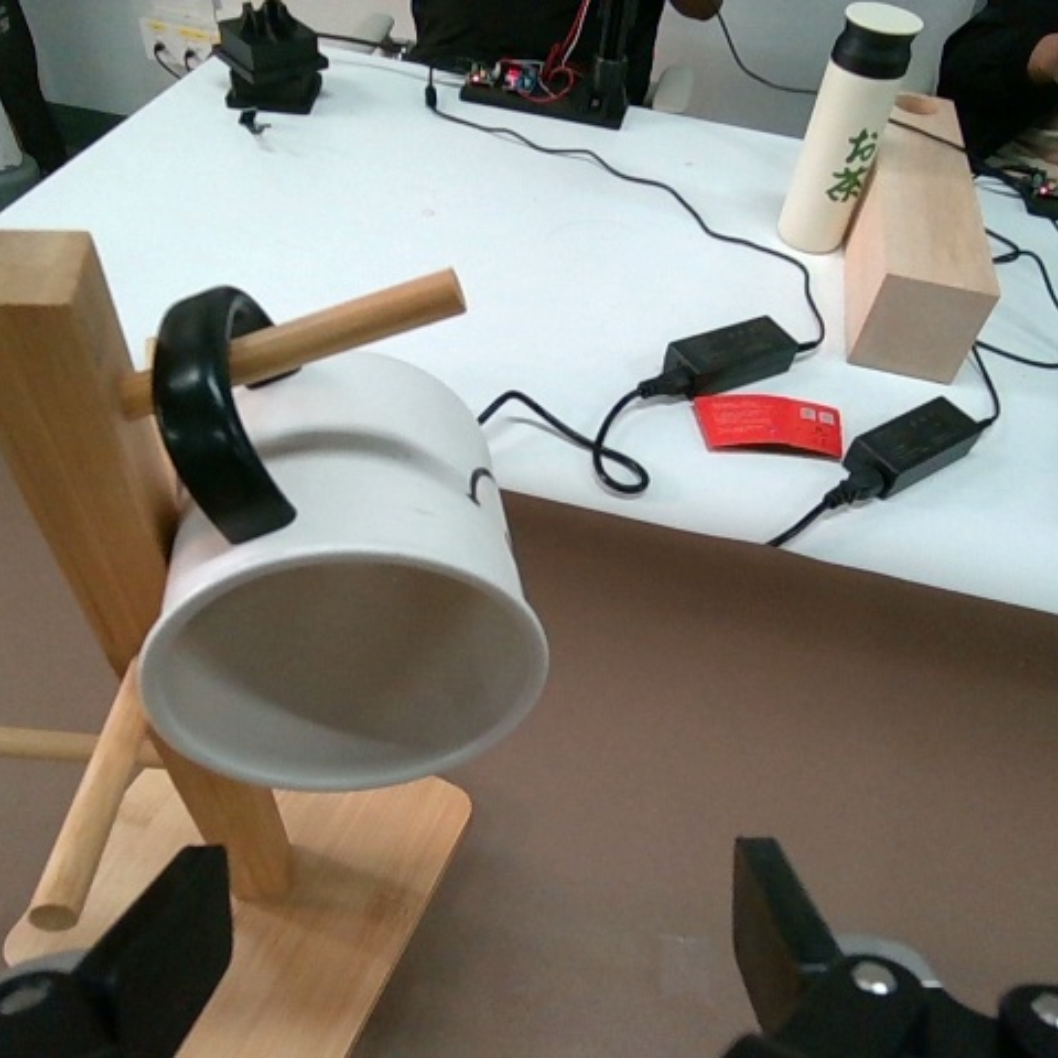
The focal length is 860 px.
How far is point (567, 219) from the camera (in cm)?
86.5
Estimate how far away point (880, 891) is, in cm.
43.9
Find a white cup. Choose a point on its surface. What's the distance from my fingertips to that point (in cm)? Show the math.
Where the fingertips would meet: pixel (486, 861), depth ≈ 16.4 cm
White cup: pixel (360, 649), depth ≈ 25.0 cm
Forward = object depth − fingertip depth = 25.0 − 16.4 = 8.6 cm
Right of the fingertips ≈ -4.2 cm
Down from the fingertips ≈ -3.0 cm
Distance = √(forward² + right² + down²) = √(8.6² + (-4.2)² + (-3.0)²) = 10.0 cm
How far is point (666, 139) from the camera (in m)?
1.004
